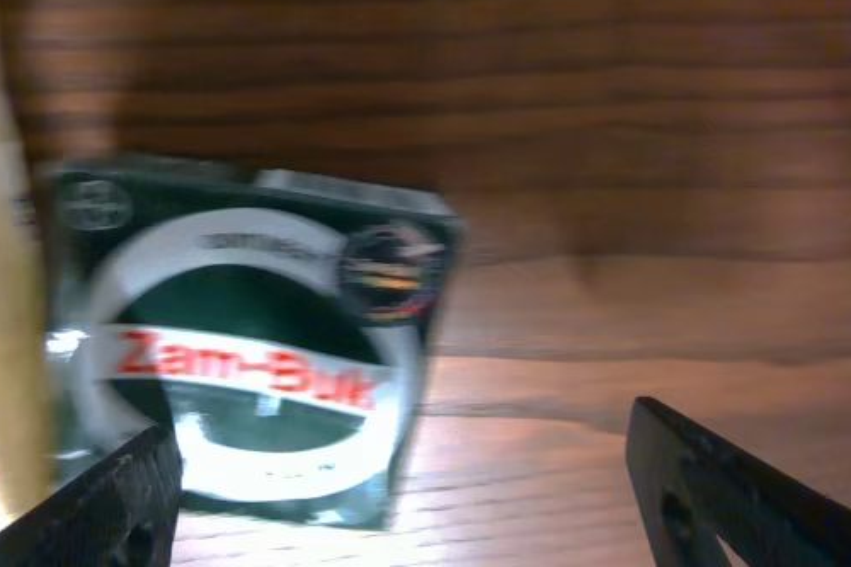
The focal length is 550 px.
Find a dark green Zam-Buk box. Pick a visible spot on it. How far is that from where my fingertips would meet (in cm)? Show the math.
Where the fingertips would meet: at (383, 460), depth ~ 9.5 cm
Dark green Zam-Buk box: at (247, 285), depth ~ 8.7 cm
Ahead = object depth - fingertip depth = 8.7 - 9.5 = -0.8 cm
Right of the fingertips ~ -2.1 cm
Down from the fingertips ~ -3.1 cm
Total distance = sqrt(ahead**2 + right**2 + down**2) = sqrt((-0.8)**2 + (-2.1)**2 + (-3.1)**2) = 3.8 cm
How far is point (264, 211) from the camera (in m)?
0.085
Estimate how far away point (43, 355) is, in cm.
9.1
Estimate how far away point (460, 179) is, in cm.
11.1
